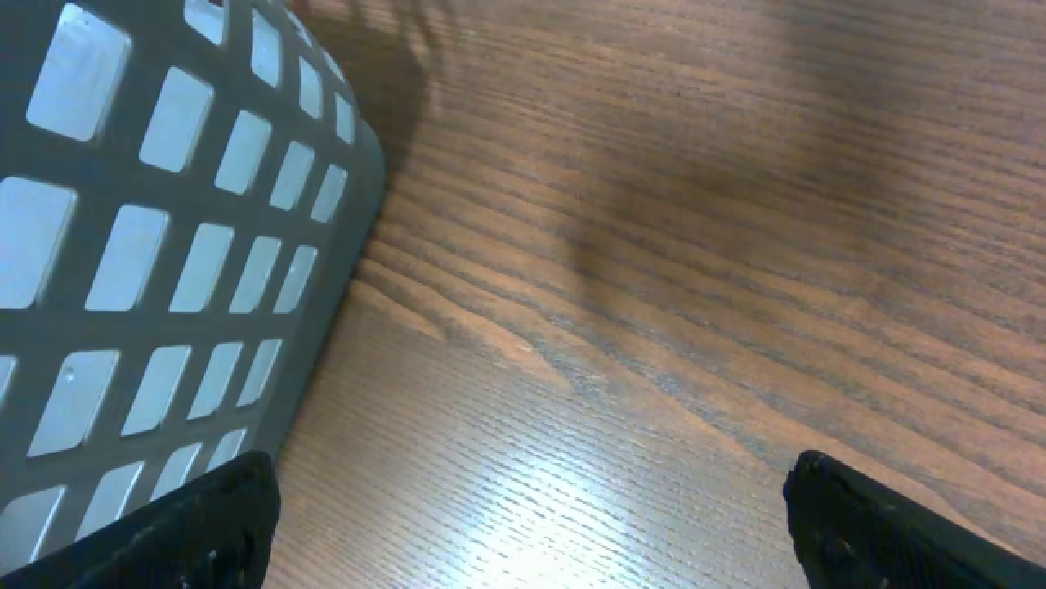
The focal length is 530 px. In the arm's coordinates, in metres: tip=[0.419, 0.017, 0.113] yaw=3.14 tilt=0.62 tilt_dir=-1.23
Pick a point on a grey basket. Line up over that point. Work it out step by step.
Grey basket: at (193, 166)
Where the gripper would land: (590, 417)
Offset right in the picture: about -0.080 m
Offset up in the picture: about 0.067 m
Picture right, in the arm's axes = (cos(yaw), sin(yaw)) = (cos(3.14), sin(3.14)) = (-1.000, 0.002)
Picture up, in the arm's axes = (-sin(yaw), cos(yaw)) = (-0.002, -1.000)
Move = offset right * picture right + offset up * picture up = -0.080 * (-1.000, 0.002) + 0.067 * (-0.002, -1.000) = (0.080, -0.067) m
Goal = tip + move = (0.419, 0.017) + (0.080, -0.067) = (0.499, -0.050) m
Distance to move = sqrt(0.080^2 + (-0.067)^2) = 0.104 m
Already lined up (within 0.02 m)? 0.104 >= 0.02, so no
